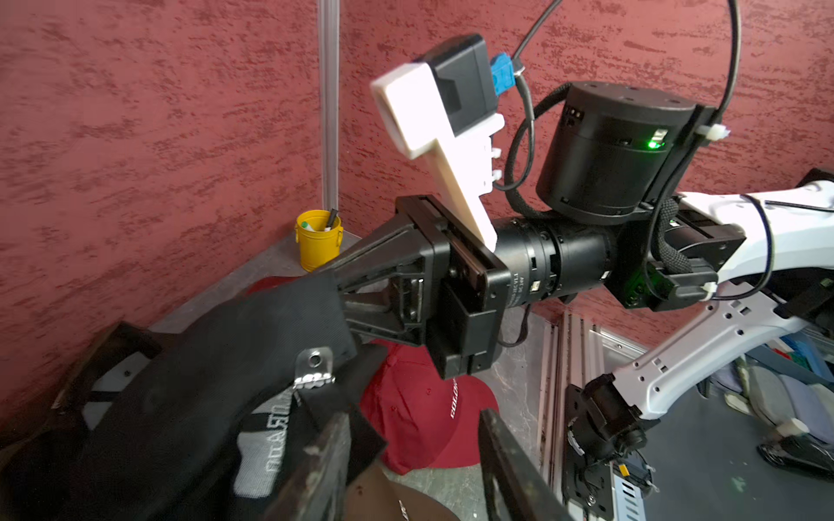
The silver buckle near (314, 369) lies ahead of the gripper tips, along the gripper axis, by 4cm.
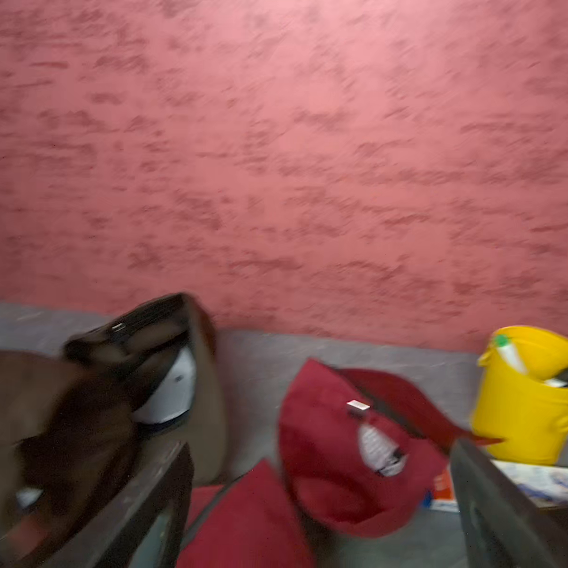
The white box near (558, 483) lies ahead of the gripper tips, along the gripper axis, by 14cm.
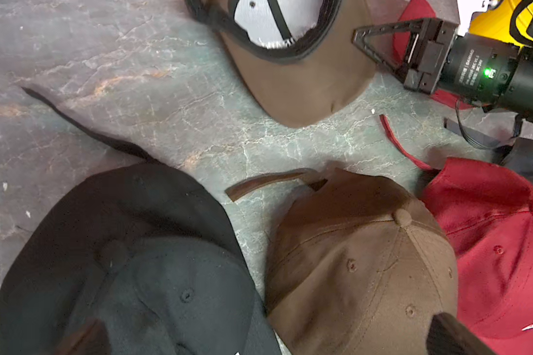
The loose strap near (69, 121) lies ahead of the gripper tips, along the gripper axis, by 22cm.
